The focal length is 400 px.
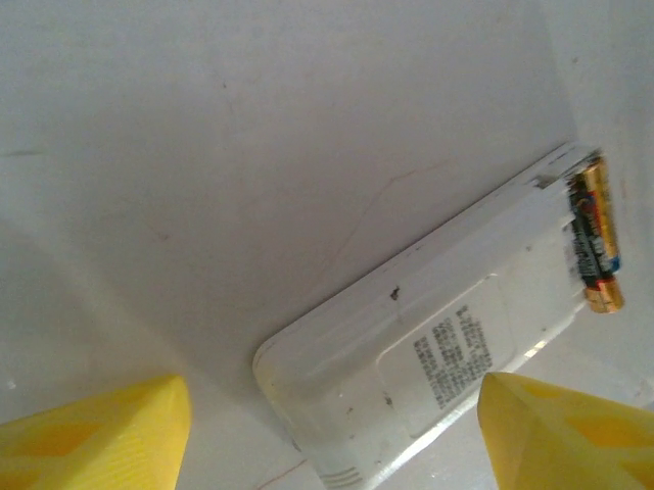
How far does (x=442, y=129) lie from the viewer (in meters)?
0.11

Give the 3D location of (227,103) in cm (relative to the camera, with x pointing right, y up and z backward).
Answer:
(-2.2, 3.0, -8.6)

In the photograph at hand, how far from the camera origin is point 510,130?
12.0cm

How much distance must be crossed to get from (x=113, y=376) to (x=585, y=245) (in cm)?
13.6

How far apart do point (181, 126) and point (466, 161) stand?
0.08 m

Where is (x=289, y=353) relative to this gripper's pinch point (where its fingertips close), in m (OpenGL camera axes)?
(-0.010, 0.009, 0.000)

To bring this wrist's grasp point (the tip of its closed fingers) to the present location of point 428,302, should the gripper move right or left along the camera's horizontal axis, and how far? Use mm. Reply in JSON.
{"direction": "right", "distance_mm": 24}

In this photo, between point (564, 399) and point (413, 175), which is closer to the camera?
point (564, 399)

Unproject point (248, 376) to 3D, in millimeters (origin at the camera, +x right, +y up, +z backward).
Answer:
(-20, -34, -103)

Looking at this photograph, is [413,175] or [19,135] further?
[413,175]

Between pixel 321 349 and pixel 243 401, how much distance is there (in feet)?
0.10

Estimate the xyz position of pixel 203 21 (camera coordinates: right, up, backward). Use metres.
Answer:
(-0.025, 0.045, -0.081)

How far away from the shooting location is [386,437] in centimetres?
10.4

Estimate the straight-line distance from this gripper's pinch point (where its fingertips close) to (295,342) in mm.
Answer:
15

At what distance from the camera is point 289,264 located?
101 millimetres

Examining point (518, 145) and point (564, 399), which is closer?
point (564, 399)

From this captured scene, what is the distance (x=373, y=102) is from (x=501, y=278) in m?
0.06

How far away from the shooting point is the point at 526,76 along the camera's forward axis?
0.388 feet

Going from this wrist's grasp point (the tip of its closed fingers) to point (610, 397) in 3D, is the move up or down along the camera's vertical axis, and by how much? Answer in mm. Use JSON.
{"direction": "down", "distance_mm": 35}

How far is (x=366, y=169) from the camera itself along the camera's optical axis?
4.08 inches

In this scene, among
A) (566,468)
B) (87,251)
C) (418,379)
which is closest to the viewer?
(566,468)

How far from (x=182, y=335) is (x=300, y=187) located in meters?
0.04

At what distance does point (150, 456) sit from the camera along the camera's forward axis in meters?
0.07

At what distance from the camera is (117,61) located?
7.7 cm

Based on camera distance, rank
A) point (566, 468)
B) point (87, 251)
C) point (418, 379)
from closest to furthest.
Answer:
point (566, 468)
point (87, 251)
point (418, 379)

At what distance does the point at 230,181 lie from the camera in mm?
90
